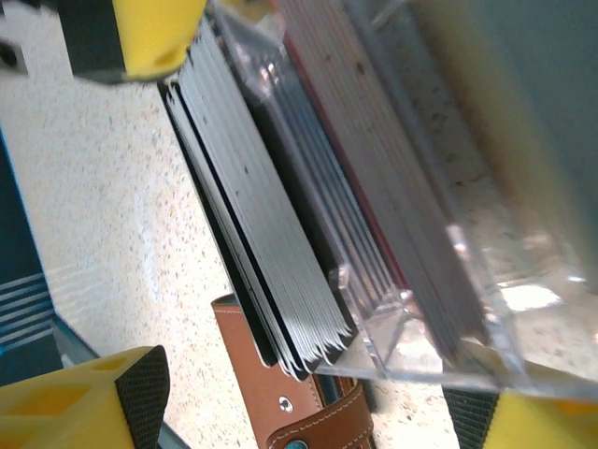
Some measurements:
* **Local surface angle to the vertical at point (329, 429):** 21°
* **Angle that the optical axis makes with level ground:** 44°
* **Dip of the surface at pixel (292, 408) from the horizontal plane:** 2°
